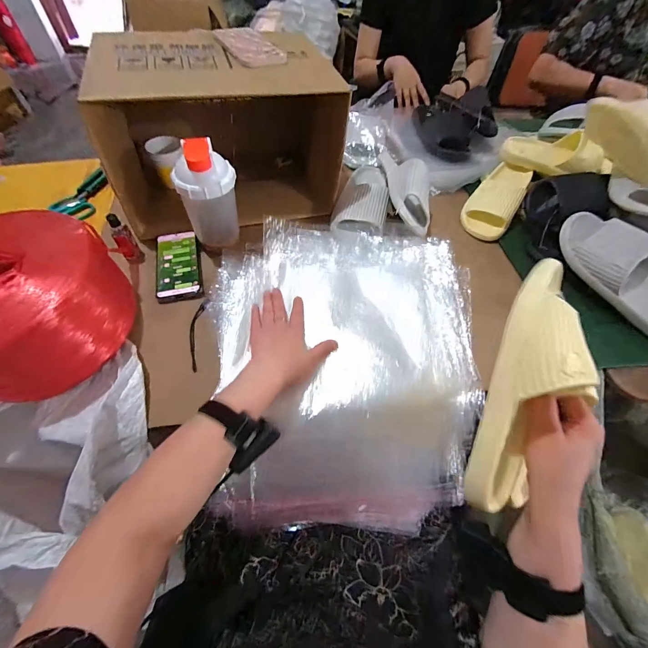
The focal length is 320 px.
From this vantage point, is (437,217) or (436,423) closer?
(436,423)

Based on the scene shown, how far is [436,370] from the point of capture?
0.499m

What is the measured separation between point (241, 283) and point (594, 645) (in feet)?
2.415

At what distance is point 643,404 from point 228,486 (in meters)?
0.696

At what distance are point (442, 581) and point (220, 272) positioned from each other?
0.585 meters

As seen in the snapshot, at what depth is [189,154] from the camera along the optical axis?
0.480 meters

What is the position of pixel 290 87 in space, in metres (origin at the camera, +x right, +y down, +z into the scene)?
(-0.058, -0.402, 0.545)

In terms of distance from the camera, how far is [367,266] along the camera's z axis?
23.07 inches

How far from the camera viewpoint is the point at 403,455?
1.562 ft

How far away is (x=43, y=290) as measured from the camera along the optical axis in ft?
1.329

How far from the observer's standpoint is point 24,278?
0.413 metres

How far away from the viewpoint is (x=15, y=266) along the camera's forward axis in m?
0.419

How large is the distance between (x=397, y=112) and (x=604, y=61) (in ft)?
2.510

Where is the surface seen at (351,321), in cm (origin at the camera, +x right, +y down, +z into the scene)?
(4.5, -0.3, 52.6)

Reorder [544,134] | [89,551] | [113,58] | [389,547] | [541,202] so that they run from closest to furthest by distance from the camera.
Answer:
[89,551]
[389,547]
[113,58]
[541,202]
[544,134]

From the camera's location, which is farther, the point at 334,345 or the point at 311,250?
the point at 311,250

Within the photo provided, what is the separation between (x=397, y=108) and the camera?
1067 mm

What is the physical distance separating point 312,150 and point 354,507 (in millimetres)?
629

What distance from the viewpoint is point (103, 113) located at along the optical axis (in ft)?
1.555

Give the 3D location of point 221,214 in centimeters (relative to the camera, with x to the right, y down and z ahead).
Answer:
(-18.1, -19.3, 56.6)

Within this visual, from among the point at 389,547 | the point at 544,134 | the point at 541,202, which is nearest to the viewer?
the point at 389,547

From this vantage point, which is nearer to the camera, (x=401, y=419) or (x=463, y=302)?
(x=401, y=419)

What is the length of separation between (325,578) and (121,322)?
1.481 ft
